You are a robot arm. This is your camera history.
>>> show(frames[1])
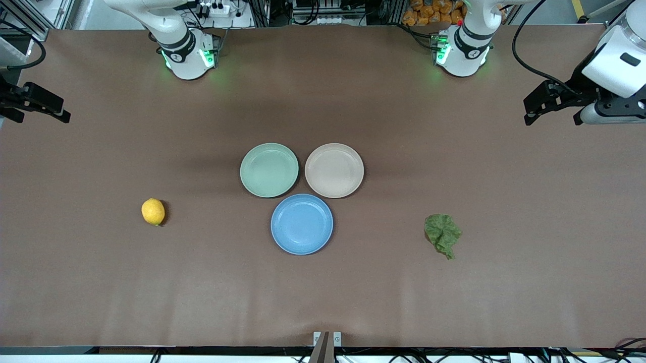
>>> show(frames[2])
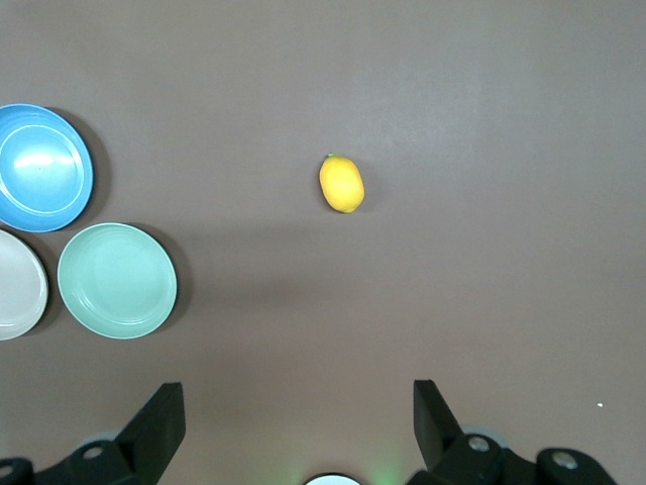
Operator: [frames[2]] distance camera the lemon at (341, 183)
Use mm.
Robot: 557
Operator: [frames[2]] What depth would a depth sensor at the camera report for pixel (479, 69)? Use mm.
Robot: 570
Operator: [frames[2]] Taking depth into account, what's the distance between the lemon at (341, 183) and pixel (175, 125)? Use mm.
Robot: 280
